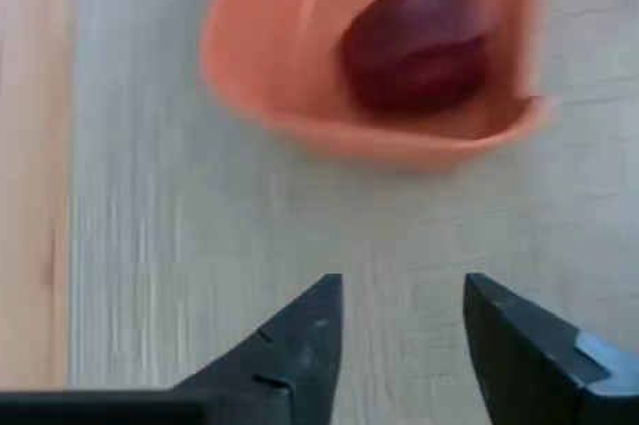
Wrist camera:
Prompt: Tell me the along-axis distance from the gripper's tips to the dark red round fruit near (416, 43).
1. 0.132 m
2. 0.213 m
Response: 1

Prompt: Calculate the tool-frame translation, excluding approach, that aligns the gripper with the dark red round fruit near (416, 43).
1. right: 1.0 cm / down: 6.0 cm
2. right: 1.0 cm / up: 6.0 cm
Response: 2

